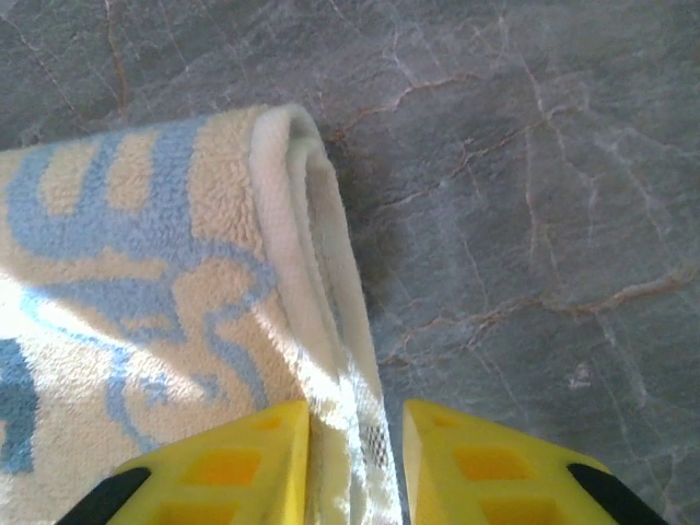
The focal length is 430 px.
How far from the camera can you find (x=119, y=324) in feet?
0.333

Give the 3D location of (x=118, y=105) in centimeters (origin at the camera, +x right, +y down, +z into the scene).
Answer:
(-5.8, -3.7, 10.4)

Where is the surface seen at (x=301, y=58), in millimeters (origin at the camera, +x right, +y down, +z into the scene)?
(-12, -44, 93)

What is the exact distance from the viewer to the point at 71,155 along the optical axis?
0.310 feet

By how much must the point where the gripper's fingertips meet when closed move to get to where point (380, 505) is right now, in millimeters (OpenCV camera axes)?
(6, 22, 5)

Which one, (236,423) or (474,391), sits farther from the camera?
(474,391)

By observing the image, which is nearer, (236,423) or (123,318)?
(236,423)

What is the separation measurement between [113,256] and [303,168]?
4.9 cm

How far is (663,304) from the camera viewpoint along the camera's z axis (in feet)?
0.292

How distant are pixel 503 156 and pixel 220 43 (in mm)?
67

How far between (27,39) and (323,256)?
0.092m

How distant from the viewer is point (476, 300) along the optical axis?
0.096 meters

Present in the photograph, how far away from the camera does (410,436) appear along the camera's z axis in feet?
0.272

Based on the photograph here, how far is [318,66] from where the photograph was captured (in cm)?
9.3

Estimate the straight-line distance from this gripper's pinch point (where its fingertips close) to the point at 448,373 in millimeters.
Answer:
25

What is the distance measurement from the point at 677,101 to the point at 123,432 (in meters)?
0.144

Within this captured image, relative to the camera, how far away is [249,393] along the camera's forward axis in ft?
0.316

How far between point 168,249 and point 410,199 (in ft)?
0.179

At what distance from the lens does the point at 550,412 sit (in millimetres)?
98

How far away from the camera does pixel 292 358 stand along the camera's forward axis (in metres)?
0.091

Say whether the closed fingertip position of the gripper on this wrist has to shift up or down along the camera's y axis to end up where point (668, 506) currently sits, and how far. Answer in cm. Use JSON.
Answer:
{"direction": "down", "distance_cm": 2.2}

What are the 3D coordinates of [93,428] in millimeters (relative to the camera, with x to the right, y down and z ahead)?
(-67, 44, 109)

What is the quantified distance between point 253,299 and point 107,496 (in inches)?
1.75

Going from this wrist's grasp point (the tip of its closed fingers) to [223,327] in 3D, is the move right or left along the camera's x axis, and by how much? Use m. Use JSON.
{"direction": "left", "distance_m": 0.030}
